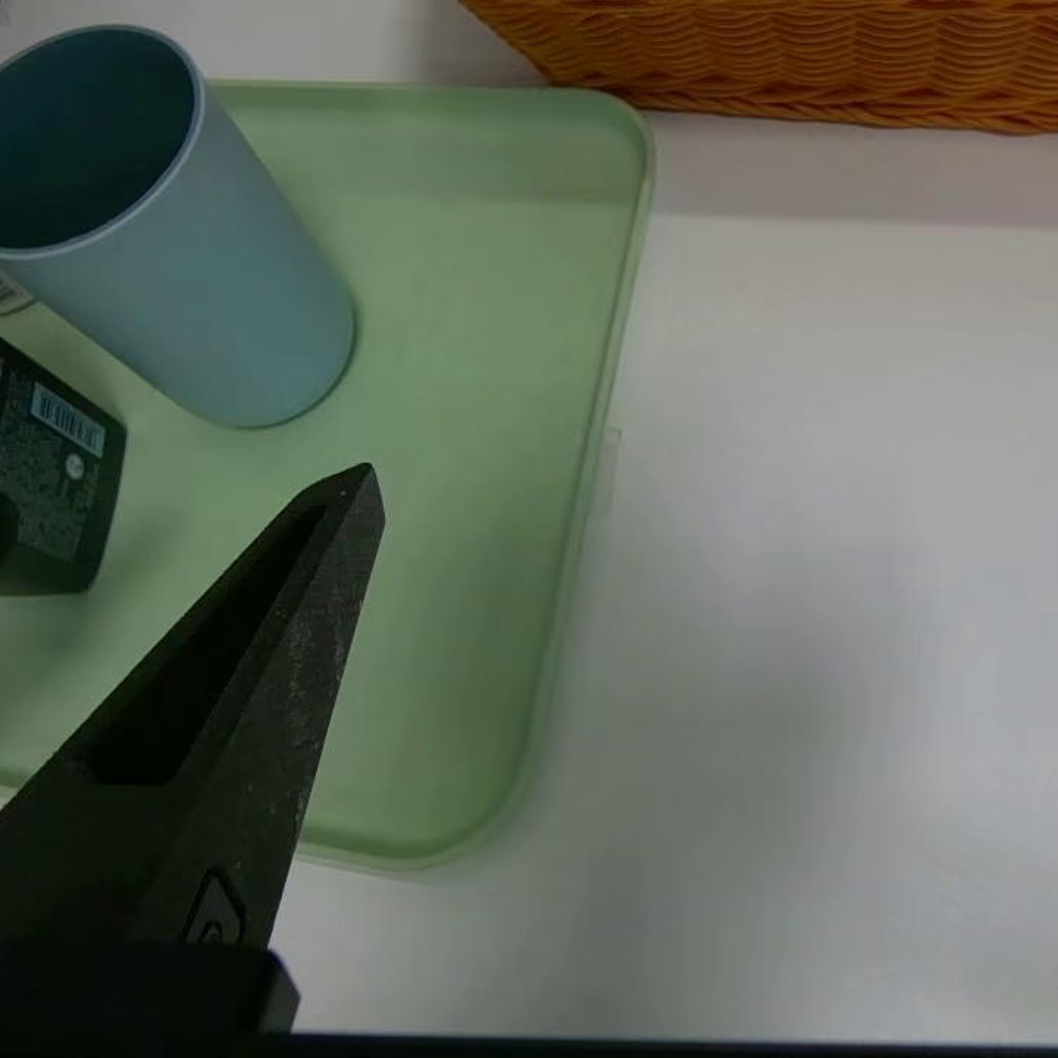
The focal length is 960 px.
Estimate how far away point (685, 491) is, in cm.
29.5
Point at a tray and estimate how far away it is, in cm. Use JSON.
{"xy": [466, 188], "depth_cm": 34.6}
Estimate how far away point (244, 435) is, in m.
0.32
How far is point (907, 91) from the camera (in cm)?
31.7
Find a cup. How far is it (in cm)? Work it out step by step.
Pixel: (191, 266)
Endpoints: (82, 329), (234, 125)
Size in the image = sqrt((234 - 82)^2 + (329 - 125)^2) = 254 px
True size: about 6.7 cm
Distance = focal length * true size / size in the image = 960 * 6.7 / 254 = 25.3 cm
